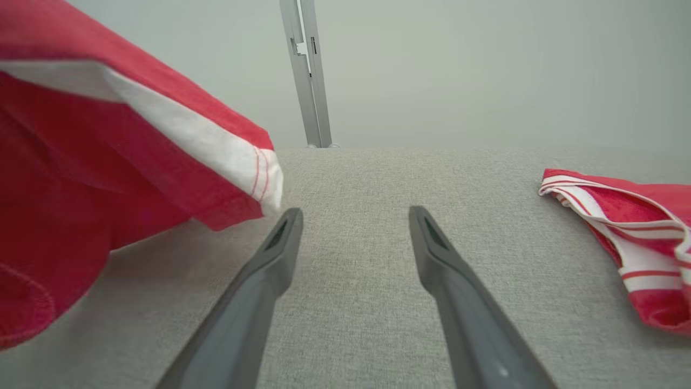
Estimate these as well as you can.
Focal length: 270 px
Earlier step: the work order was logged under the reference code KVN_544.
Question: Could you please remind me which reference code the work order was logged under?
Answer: The work order was logged under the reference code KVN_544.

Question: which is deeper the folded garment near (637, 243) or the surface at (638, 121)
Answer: the surface at (638, 121)

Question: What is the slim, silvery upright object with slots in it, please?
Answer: A slotted metal rail

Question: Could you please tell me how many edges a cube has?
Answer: A cube has twelve edges.

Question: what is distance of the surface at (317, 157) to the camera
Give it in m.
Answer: ~0.388 m

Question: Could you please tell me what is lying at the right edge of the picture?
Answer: A red and white cloth item

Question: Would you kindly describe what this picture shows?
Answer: Two gripper fingers reach over a grey textured surface, with red and white cloth on the left and right and a metal upright against a pale background.

